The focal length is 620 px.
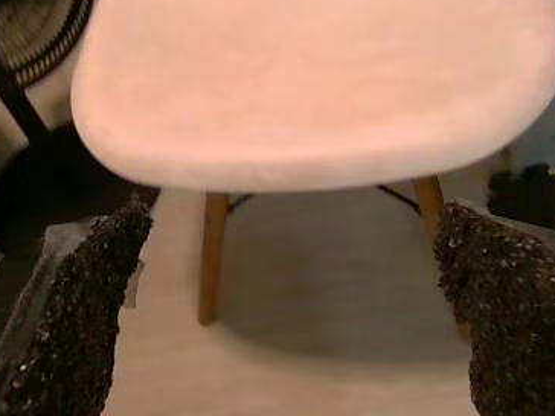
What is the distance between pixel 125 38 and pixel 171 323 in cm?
45.5

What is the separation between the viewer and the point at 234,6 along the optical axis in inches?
25.70

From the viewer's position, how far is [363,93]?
547 millimetres

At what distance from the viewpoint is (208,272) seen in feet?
2.711

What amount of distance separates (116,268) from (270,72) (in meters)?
0.505

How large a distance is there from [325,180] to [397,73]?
12.2 cm

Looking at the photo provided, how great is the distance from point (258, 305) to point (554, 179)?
48.1 centimetres

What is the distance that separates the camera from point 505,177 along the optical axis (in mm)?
985

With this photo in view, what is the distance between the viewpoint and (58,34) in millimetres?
801

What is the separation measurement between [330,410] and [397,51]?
48.5 cm

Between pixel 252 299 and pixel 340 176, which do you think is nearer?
pixel 340 176

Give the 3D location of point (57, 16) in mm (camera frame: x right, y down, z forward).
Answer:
(-292, -254, 788)

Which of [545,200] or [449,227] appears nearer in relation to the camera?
[449,227]

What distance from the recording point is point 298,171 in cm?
51.6

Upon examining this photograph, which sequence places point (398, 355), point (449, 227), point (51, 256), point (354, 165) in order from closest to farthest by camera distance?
point (51, 256) → point (449, 227) → point (354, 165) → point (398, 355)

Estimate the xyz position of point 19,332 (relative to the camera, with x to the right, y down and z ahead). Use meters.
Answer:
(-0.028, 0.014, 0.066)

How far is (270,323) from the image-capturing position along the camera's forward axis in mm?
901

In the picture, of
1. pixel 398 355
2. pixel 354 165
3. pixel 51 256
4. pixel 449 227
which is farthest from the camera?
pixel 398 355

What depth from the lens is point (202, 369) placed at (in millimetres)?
875

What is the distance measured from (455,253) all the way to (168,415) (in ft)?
2.652

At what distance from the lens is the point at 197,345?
895 millimetres

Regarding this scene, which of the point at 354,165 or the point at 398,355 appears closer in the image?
the point at 354,165

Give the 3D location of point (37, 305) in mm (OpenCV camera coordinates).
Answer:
(-28, 11, 70)
